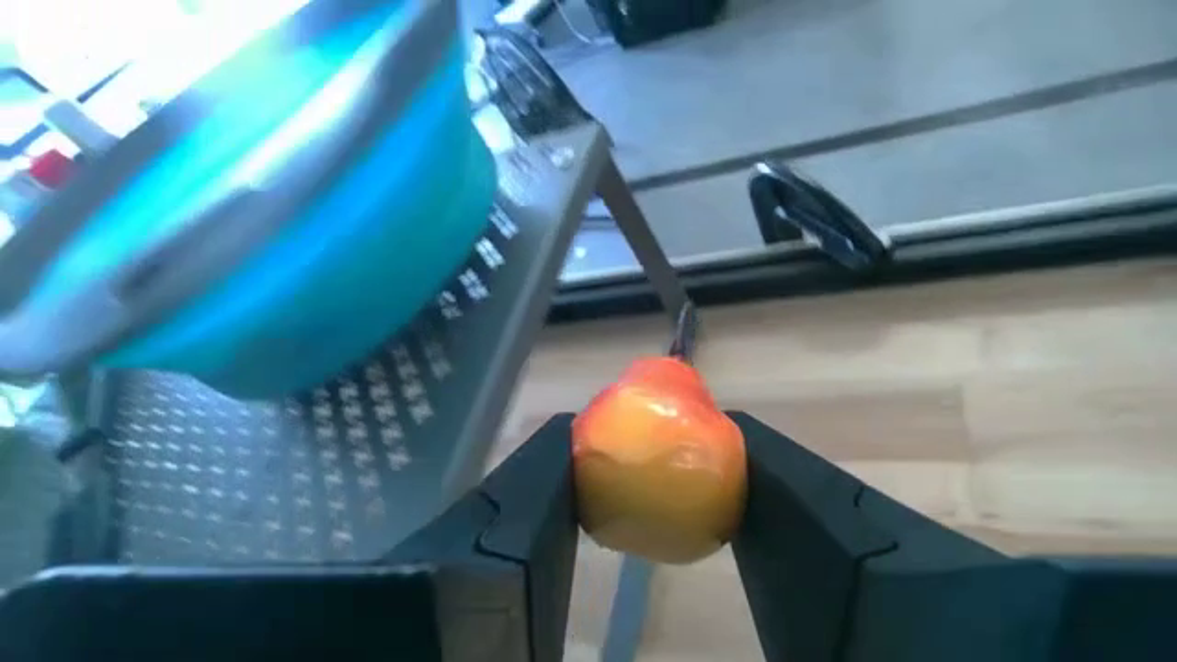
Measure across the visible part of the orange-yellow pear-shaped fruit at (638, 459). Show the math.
Actual span ≈ 2.5 cm
Edge pixels: (574, 459), (745, 459)
Span in pixels = 745 - 574 = 171 px
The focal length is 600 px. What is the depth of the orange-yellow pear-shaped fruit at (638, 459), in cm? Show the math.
Depth = focal length · actual span / span in pixels = 600 · 2.5 / 171 = 8.8 cm
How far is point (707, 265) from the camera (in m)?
0.348
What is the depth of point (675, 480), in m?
0.082
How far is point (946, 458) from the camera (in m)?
0.234
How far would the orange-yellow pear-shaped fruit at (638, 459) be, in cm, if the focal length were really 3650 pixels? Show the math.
Depth = focal length · actual span / span in pixels = 3650 · 2.5 / 171 = 53.4 cm
